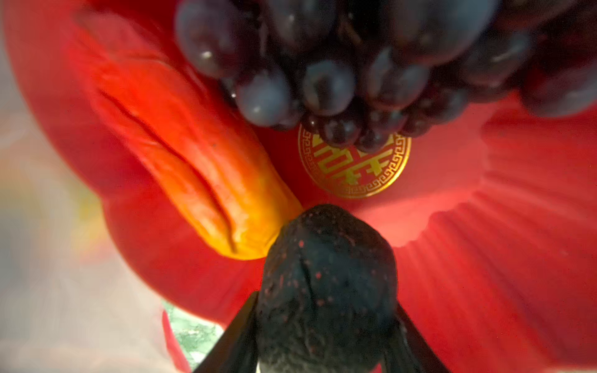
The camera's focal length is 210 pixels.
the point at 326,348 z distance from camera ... 6.1 cm.
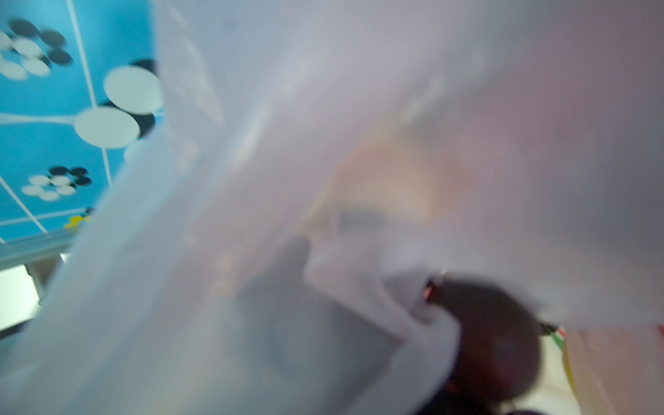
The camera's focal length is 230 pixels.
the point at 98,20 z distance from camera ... 28.8 cm.
